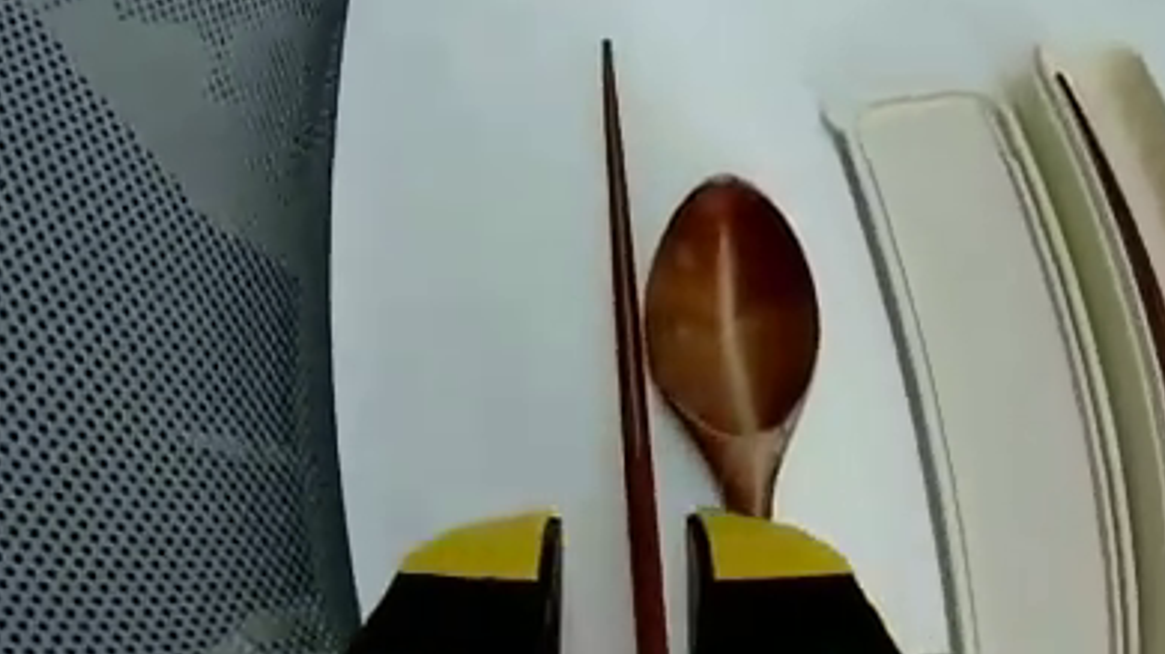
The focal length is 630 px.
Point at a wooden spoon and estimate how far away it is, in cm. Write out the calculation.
Location: (733, 327)
Edge pixels: (646, 346), (816, 346)
Size in pixels = 816 − 646 = 170 px
Actual size ≈ 3.9 cm
Depth = focal length × actual size ÷ size in pixels = 630 × 3.9 ÷ 170 = 14.5 cm
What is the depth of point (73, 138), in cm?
11.8
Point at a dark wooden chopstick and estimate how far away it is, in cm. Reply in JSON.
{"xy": [631, 395], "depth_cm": 14.6}
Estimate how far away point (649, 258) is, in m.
0.160
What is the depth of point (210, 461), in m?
0.138
